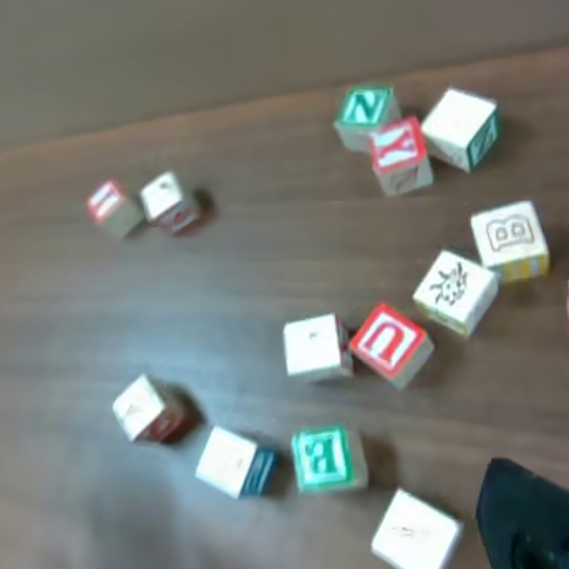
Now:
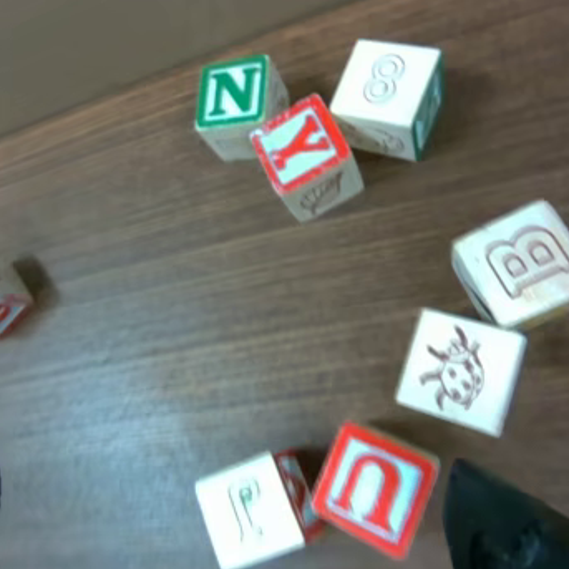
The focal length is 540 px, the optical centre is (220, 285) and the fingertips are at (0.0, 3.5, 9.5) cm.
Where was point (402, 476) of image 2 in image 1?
[404, 335]
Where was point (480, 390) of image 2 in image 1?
[460, 297]
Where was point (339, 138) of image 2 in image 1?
[421, 146]
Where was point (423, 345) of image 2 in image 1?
[437, 270]
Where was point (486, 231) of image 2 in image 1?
[491, 213]
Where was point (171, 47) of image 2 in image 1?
[334, 70]
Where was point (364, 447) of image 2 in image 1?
[387, 317]
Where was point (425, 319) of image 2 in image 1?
[442, 255]
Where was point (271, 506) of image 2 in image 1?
[326, 343]
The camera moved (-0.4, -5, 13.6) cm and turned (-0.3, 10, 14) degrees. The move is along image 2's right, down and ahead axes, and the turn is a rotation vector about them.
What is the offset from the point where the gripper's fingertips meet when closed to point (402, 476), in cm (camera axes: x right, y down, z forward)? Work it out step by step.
In image 1: (404, 335)
Lens distortion: small
Corrected for the turn = (404, 335) rotated by (0.3, -10, -14) degrees = (310, 297)
Shift in y = 297 - 476 = -179 px
Pixels from centre = 297 - 285 = 12 px
Depth = (focal length * move down - pixels from centre * move ahead) / shift = (540 * (-5) - 12 * 13.6) / (-179) = (-2700 - 163.2) / (-179) = -2863.2 / (-179) = 16.0 cm
Right of the camera = (x - centre x) * depth / focal length = (402 - 220) * 16.0 / 540 = 5.4 cm
Down from the camera = (y - centre y) * depth / focal length = (476 - 285) * 16.0 / 540 = 5.7 cm
From the fingertips = (right, down, depth) - fingertips = (5.4, 5.7, 16.0) - (0.0, 3.5, 9.5) = (5.4, 2.2, 6.5) cm
Between the fingers? no
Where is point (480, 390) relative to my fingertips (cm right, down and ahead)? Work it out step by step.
In image 1: (460, 297)
Lens distortion: small
Corrected for the turn = (460, 297) rotated by (0.3, -10, -14) degrees = (351, 250)
Shift in y = 250 - 390 = -140 px
Pixels from centre = 250 - 285 = -35 px
Depth = (focal length * move down - pixels from centre * move ahead) / shift = (540 * (-5) - (-35) * 13.6) / (-140) = (-2700 - (-476)) / (-140) = -2224 / (-140) = 15.9 cm
Right of the camera = (x - centre x) * depth / focal length = (480 - 220) * 15.9 / 540 = 7.7 cm
Down from the camera = (y - centre y) * depth / focal length = (390 - 285) * 15.9 / 540 = 3.1 cm
From the fingertips = (right, down, depth) - fingertips = (7.7, 3.1, 15.9) - (0.0, 3.5, 9.5) = (7.7, -0.4, 6.4) cm
Between the fingers? no
